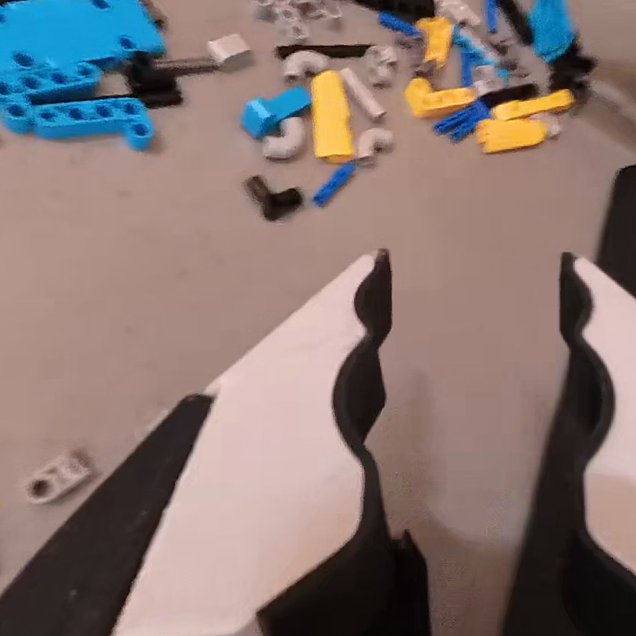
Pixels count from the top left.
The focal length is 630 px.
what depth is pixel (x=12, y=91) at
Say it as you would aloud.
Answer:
Twenty-three centimetres
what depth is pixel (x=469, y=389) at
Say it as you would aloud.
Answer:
Twenty-five centimetres
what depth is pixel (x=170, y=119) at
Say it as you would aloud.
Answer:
Twenty-five centimetres
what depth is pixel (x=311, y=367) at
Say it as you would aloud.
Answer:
Ten centimetres
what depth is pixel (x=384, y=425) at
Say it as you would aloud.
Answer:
Twenty-three centimetres
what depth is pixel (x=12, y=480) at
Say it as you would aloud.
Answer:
Twenty centimetres
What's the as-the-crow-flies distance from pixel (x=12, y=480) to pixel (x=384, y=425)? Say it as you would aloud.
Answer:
Eleven centimetres
